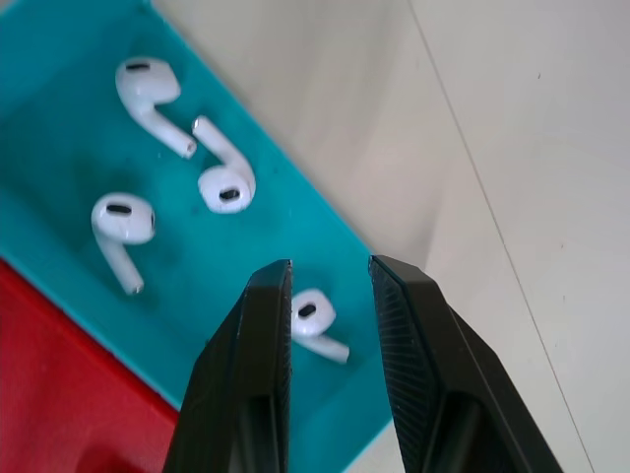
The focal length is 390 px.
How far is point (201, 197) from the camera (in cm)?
14.6
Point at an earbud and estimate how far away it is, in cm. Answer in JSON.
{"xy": [123, 219], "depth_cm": 12.5}
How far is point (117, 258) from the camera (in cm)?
13.3
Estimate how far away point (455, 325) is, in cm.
6.8
